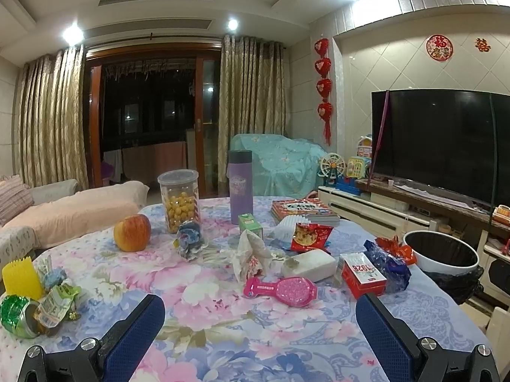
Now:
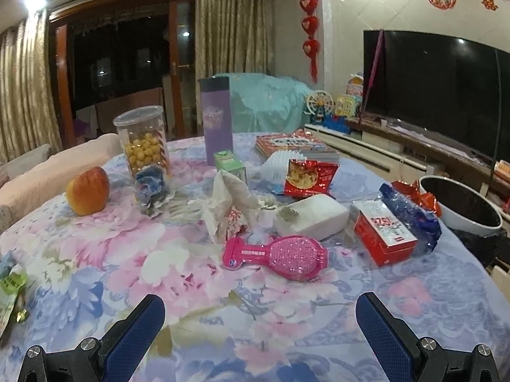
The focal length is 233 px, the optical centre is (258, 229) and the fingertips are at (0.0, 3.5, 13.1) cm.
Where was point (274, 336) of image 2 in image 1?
[276, 338]
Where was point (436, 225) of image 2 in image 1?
[404, 268]
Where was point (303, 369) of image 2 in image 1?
[294, 357]
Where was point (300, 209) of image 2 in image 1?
[300, 259]
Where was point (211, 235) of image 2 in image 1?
[236, 275]
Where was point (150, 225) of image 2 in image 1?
[188, 265]
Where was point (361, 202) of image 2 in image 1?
[347, 254]
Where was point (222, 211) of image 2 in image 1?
[245, 258]
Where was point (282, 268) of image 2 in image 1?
[285, 298]
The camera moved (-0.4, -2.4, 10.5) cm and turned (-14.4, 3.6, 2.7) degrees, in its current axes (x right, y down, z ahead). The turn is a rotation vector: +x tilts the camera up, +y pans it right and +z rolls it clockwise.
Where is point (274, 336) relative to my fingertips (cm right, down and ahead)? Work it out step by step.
In image 1: (276, 338)
Lens distortion: small
Without the rotation = (276, 338) rotated by (14.4, -3.6, -2.7) degrees = (264, 272)
Disparity in y = 272 - 336 = -64 px
Pixels from centre = 272 - 229 = 43 px
Depth = (focal length · move down - pixels from centre · move ahead) / disparity = (233 · (-2.4) - 43 · 10.5) / (-64) = (-559.2 - 451.5) / (-64) = -1010.7 / (-64) = 15.8 cm
Right of the camera ≈ 1.2 cm
Down from the camera ≈ 7.9 cm
Offset = (right, down, depth) - fingertips = (1.2, 7.9, 15.8) - (0.0, 3.5, 13.1) = (1.2, 4.4, 2.7) cm
Between the fingers? no
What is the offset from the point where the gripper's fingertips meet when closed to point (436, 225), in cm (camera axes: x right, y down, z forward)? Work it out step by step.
In image 1: (404, 268)
Lens distortion: too large to triangulate
Depth by eye ≈ 21.8 cm
Right of the camera ≈ 21.2 cm
Down from the camera ≈ -0.5 cm
Offset = (right, down, depth) - fingertips = (21.2, -0.5, 21.8) - (0.0, 3.5, 13.1) = (21.2, -4.0, 8.7) cm
Between the fingers? no
